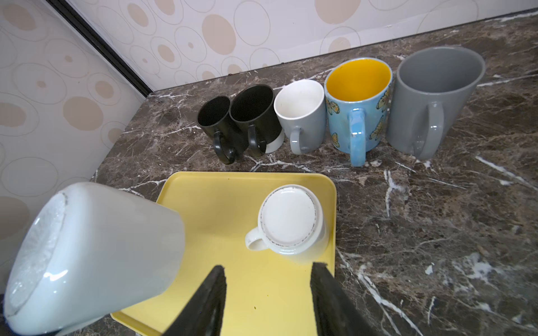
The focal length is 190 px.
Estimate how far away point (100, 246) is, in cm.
12.3
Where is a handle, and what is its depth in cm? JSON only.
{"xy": [356, 117], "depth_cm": 23.9}
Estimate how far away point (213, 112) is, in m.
0.41
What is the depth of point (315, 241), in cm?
21.0
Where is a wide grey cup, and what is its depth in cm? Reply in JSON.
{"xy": [440, 75], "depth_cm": 25.1}
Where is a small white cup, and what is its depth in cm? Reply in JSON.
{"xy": [290, 231], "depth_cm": 21.6}
